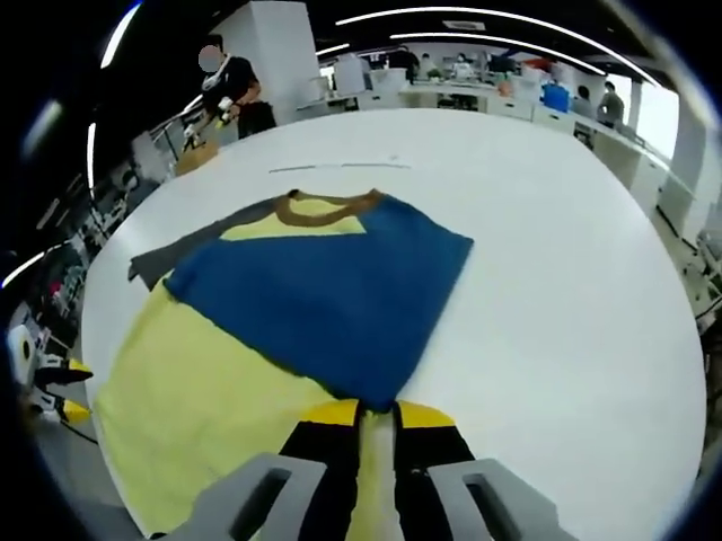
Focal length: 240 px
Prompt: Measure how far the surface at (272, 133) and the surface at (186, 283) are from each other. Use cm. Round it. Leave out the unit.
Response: 93

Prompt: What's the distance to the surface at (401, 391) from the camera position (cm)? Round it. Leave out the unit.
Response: 13

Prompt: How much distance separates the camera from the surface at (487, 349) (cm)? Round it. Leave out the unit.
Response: 13

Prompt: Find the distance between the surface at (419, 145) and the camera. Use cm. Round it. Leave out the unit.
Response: 37

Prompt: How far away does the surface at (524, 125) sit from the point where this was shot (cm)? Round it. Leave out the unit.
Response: 49

